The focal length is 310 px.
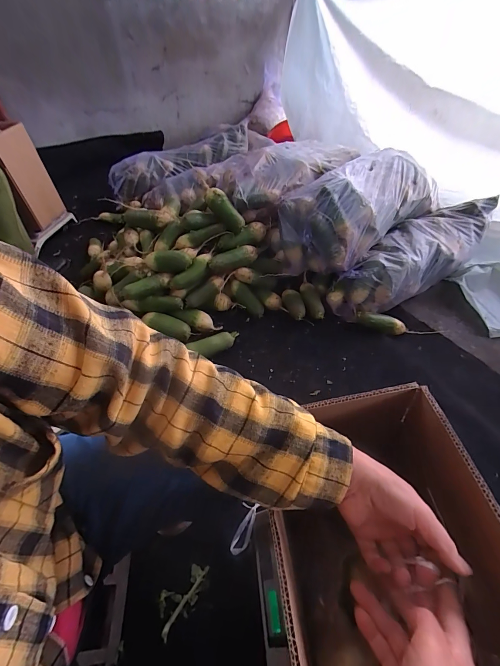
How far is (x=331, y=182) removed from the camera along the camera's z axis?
956 mm

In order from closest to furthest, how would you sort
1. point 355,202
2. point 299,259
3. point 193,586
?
point 193,586, point 355,202, point 299,259

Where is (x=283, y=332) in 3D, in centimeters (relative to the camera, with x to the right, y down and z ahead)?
(11.3, -0.2, 105.2)

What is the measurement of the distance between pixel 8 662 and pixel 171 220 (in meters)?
1.14

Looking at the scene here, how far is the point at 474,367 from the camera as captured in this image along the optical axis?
3.159 feet

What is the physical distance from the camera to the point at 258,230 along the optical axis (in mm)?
1113

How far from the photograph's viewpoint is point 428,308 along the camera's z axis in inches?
44.56

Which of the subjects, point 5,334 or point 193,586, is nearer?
point 5,334

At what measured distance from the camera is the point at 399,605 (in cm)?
29.7

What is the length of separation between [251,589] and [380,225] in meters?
1.05

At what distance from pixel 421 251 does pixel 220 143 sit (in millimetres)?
1227

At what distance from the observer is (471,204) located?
1211mm

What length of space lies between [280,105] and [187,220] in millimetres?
1620

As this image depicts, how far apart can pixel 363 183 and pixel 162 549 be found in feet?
3.85

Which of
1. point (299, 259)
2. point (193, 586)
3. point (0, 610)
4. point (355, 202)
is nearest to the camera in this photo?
point (0, 610)

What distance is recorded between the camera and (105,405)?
0.26 m

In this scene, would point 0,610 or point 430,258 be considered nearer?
point 0,610

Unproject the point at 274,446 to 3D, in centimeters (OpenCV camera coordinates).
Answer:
(2.2, 10.2, 28.2)

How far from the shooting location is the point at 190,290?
107.1 cm

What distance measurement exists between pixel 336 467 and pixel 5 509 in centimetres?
25.7

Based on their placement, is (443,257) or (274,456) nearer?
(274,456)

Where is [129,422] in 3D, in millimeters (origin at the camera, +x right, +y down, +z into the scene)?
(-102, 75, 266)

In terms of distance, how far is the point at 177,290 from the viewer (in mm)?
1058
